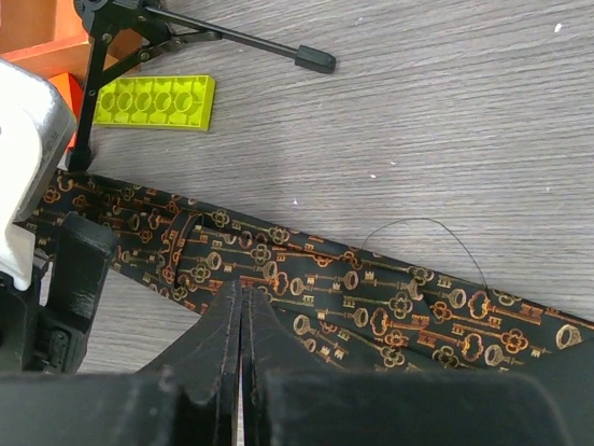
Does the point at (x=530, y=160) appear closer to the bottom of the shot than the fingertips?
No.
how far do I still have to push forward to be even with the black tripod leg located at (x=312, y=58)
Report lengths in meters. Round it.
0.15 m.
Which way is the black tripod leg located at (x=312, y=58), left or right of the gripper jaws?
Right.
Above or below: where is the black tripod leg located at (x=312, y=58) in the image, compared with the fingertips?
Above.
